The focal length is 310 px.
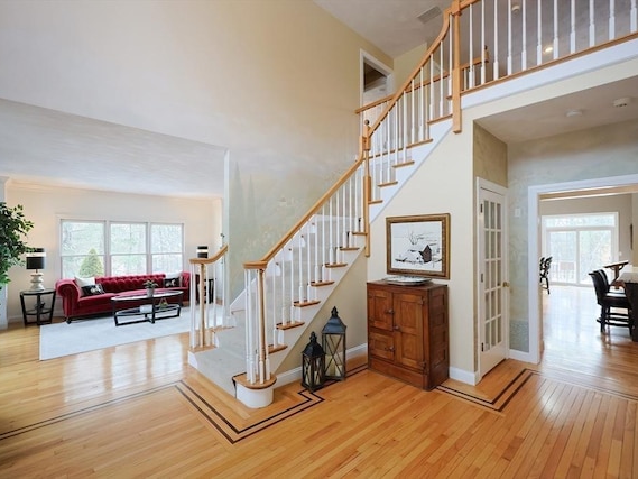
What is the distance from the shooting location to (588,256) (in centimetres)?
933

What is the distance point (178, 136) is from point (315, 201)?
2.14m

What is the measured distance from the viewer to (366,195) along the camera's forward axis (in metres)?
4.15

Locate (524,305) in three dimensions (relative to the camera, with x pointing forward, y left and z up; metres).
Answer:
(3.85, -2.63, -0.85)

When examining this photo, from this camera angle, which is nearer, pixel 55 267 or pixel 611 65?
pixel 611 65

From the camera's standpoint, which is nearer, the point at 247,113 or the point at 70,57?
the point at 70,57

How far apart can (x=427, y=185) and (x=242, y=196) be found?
2.34 metres

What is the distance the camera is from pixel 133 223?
805cm

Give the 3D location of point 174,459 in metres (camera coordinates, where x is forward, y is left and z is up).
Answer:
(2.25, 1.03, -1.57)

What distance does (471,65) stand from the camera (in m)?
3.34

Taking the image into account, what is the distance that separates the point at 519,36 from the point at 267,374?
6.83 meters

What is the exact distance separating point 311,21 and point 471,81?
118 inches

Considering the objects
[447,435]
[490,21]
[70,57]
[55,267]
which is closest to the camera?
[447,435]

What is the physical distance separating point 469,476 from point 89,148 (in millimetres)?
5164

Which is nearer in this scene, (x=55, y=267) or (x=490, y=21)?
(x=490, y=21)

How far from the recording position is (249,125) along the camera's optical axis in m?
4.20

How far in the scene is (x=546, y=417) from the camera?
2.55 metres

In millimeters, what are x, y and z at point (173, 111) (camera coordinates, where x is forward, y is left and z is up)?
(3544, 1635, 1440)

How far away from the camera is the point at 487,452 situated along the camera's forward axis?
216 cm

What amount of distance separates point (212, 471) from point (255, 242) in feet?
8.64

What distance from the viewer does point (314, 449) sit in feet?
7.48

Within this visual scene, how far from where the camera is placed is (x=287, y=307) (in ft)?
11.3

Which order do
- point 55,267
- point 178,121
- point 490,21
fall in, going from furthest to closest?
point 55,267, point 490,21, point 178,121
